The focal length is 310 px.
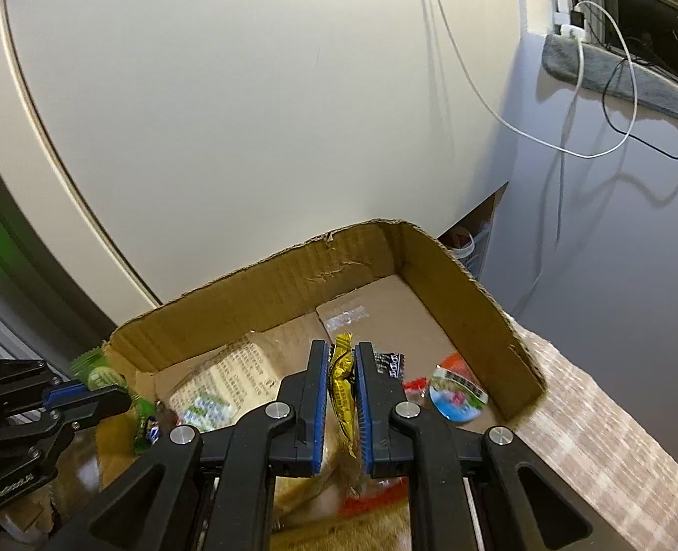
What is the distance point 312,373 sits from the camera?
0.10m

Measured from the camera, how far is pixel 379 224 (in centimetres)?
22.7

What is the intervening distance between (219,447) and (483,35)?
487mm

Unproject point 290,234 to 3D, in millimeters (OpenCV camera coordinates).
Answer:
(-47, -39, 293)

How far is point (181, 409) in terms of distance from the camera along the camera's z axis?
17.0 centimetres

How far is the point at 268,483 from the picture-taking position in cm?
5.6

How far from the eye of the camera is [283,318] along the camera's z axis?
246 mm

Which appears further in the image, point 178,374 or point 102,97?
point 178,374

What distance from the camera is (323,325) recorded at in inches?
9.42

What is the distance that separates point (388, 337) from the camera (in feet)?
0.73

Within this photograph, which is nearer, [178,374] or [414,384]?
[414,384]

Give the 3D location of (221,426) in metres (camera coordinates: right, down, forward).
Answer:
(-0.069, 0.089, 0.156)

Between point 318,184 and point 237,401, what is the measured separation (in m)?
0.20

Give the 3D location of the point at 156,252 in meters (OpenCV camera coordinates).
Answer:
(-0.144, -0.018, 0.211)

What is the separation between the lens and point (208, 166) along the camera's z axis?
204 mm

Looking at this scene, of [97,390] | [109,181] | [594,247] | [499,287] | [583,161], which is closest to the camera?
[97,390]

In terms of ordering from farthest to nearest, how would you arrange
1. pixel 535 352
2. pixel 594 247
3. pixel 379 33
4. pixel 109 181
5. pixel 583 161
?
pixel 594 247
pixel 583 161
pixel 379 33
pixel 535 352
pixel 109 181

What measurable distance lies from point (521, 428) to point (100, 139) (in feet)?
1.10

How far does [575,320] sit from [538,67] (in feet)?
1.81

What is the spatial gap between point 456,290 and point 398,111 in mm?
207

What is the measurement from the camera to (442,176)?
1.309ft

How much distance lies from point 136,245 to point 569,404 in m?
0.34

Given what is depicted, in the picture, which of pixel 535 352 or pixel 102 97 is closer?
pixel 102 97
